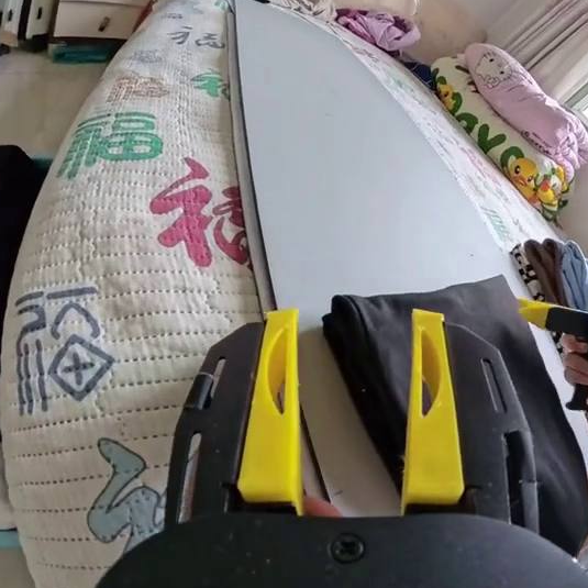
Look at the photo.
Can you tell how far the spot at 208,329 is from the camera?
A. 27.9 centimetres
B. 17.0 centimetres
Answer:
B.
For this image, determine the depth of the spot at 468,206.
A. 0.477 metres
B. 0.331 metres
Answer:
A.
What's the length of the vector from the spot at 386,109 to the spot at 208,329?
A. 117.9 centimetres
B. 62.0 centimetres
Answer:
B.
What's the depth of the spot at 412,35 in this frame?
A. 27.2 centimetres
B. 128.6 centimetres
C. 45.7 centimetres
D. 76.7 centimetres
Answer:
B.
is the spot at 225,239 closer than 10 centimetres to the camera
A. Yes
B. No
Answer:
B.
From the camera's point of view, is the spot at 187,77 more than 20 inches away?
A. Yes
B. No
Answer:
B.
